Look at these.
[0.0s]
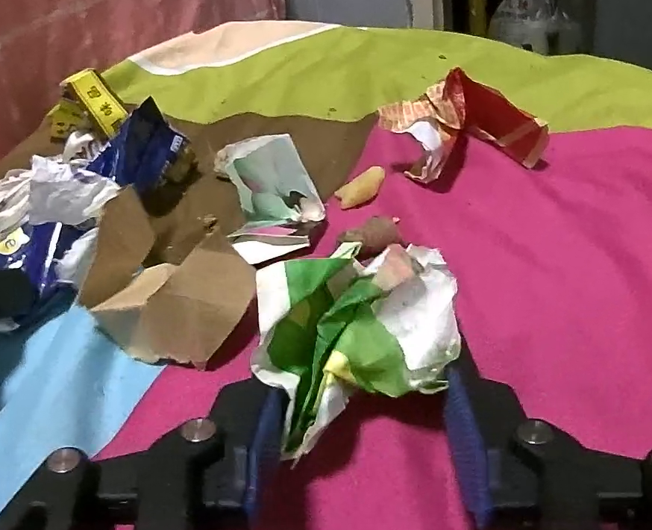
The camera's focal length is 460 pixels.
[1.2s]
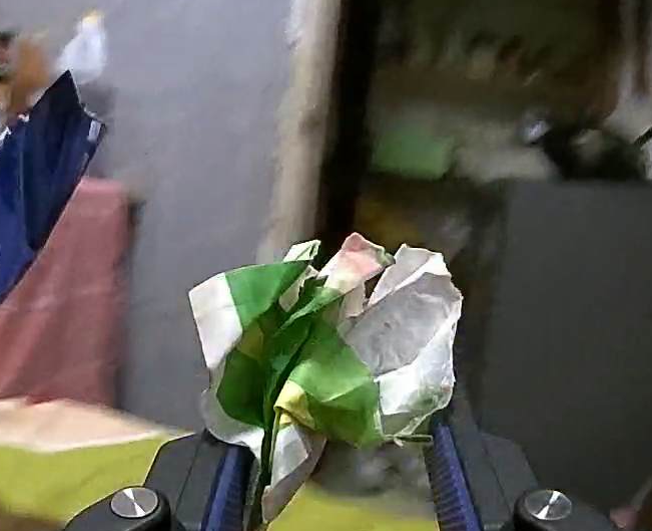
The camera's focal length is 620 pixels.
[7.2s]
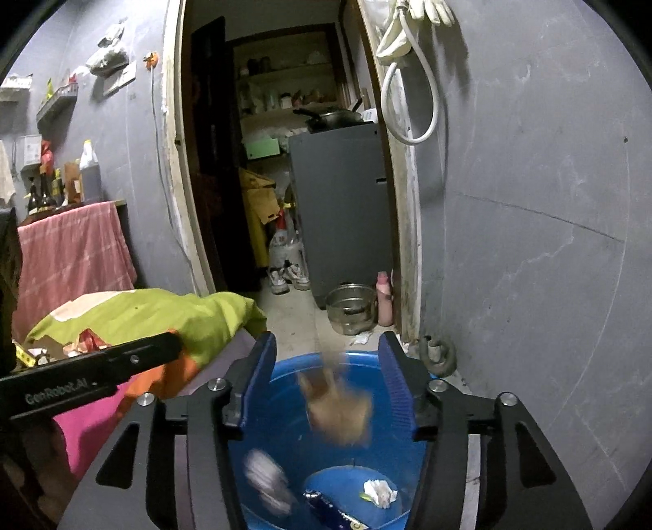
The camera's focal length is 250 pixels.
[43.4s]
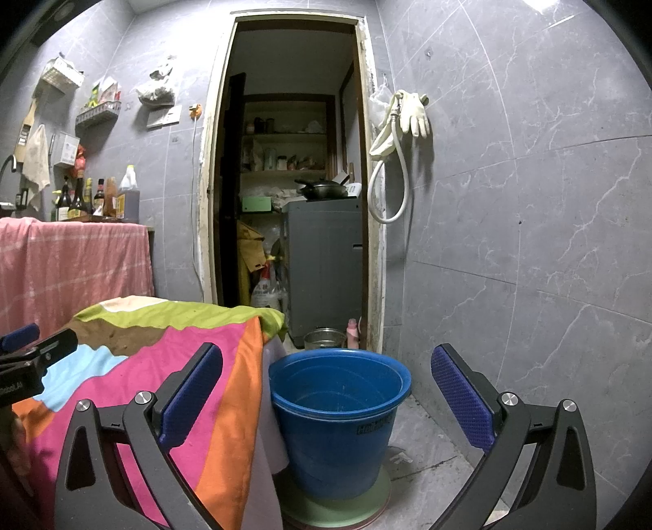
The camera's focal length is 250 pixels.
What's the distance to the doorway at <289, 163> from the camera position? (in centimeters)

212.7

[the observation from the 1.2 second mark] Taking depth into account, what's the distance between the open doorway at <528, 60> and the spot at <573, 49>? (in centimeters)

17.0

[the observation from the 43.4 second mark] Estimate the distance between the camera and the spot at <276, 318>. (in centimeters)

50.8

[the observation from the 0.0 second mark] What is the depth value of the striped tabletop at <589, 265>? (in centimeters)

13.8

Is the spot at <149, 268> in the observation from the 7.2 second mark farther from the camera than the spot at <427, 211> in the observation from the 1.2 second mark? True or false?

false

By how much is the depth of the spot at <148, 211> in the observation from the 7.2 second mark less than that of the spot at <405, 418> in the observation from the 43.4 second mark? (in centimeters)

12.2

